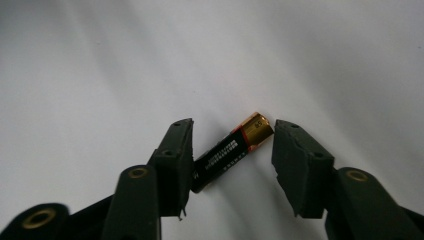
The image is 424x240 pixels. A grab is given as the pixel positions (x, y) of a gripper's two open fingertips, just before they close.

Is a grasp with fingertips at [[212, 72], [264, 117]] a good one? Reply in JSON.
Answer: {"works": false, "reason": "finger_hits_object"}

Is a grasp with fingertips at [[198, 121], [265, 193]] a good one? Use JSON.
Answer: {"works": true}

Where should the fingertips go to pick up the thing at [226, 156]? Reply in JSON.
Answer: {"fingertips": [[208, 128], [253, 183]]}

